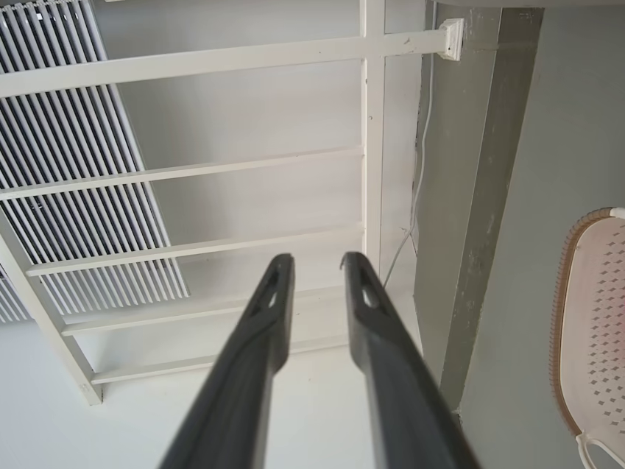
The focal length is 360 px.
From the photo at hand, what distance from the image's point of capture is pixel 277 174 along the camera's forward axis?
1.040 meters

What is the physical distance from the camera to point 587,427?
413 millimetres

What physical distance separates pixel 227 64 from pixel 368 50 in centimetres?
26.7

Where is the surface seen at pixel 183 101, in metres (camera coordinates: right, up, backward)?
(-0.330, 0.340, -0.915)

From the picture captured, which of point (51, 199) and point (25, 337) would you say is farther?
point (25, 337)

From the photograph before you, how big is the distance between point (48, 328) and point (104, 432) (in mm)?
364

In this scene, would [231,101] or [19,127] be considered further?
[231,101]

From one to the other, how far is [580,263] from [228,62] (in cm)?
63.4

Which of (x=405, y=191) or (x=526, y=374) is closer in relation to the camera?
(x=526, y=374)

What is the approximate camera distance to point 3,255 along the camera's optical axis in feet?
2.570

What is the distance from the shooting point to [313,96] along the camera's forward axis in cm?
94.8

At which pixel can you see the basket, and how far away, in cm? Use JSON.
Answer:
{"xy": [603, 302], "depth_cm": 41.7}

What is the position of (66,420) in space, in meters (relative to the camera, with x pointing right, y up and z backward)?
(-0.721, -0.545, -1.019)

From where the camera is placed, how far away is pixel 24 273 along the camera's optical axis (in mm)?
815

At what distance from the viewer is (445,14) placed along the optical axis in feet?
2.383

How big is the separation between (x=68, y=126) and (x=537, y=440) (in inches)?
45.67

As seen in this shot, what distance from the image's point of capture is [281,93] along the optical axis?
935mm

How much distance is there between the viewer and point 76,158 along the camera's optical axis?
762mm
